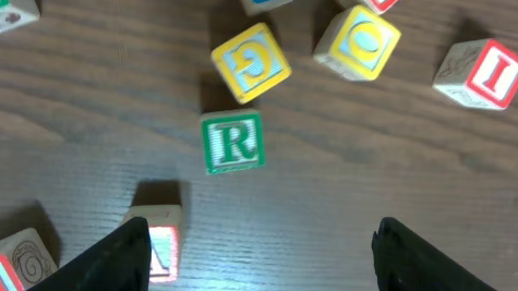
Is the green-lettered wooden cube near column 231, row 129 small enough across to fit a 1 centimetre opening? Yes or no?
No.
Would a ruler show the yellow cube near column 249, row 58 as wider than 2 centimetres? Yes or no?
Yes.
Tell me how far into the scene the yellow cube near column 249, row 58 sits, measured from the camera. Tell me briefly.
It's roughly 17.4 centimetres from the lens.
